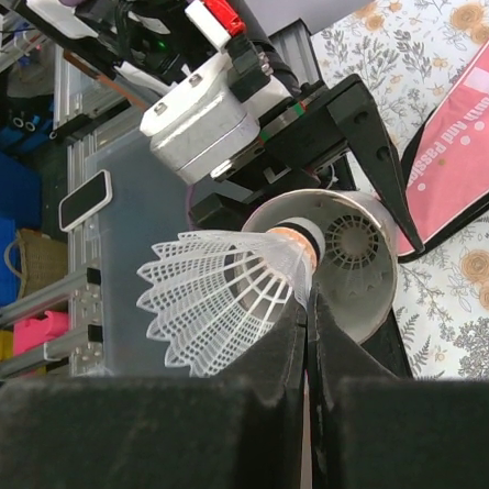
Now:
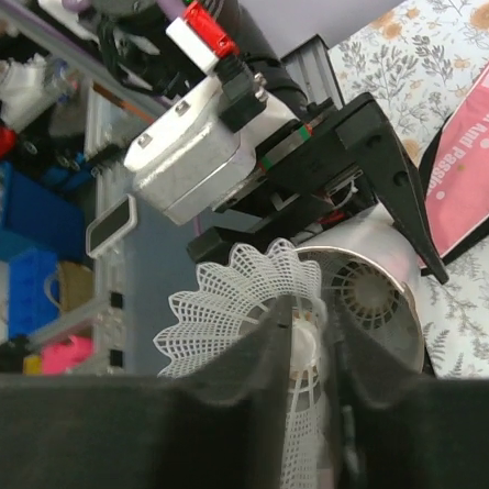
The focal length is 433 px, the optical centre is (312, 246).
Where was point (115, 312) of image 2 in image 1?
[92, 288]
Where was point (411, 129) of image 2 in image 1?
[390, 123]
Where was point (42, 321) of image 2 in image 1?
[1, 290]
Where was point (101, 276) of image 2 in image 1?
[75, 250]
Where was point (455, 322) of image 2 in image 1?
[425, 307]
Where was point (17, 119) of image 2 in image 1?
out of view
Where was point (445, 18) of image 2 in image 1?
[426, 15]
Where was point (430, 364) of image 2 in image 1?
[401, 344]
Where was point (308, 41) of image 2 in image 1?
[290, 24]
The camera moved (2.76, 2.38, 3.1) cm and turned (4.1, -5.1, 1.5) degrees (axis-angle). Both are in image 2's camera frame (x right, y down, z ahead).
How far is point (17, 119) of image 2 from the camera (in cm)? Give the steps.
Same point in image 1: out of view, so can't triangulate
Estimated depth ≈ 120.6 cm
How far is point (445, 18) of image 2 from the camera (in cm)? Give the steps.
Same point in image 1: (426, 15)
Lens distortion: small
Corrected for the turn = (426, 15) rotated by (-4.1, 5.1, -1.5) degrees = (458, 45)
Shift in y = 45 - 18 = 27 px
Pixels from centre = 45 - 246 = -201 px
Depth = (focal length × move down - pixels from centre × move ahead) / shift = (433 × 2.38 - (-201) × 3.1) / 27 = (1030.54 - (-623.1)) / 27 = 1653.64 / 27 = 61.2 cm
